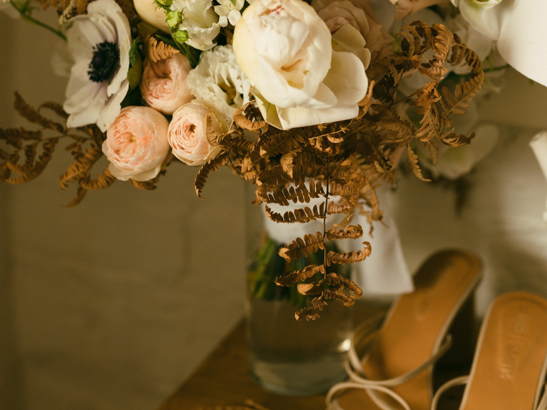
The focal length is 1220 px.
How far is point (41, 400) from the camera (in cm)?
128.2
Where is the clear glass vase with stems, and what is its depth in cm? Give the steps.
Location: (279, 323)
Opposite edges: (245, 185), (320, 392)
Span in the image = sqrt((320 - 245)^2 + (392 - 185)^2) = 220 px
Actual span ≈ 17.8 cm
Distance from the camera = focal length * actual span / span in the image = 1220 * 17.8 / 220 = 98.7 cm
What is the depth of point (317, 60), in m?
0.723
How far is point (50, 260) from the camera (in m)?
1.229
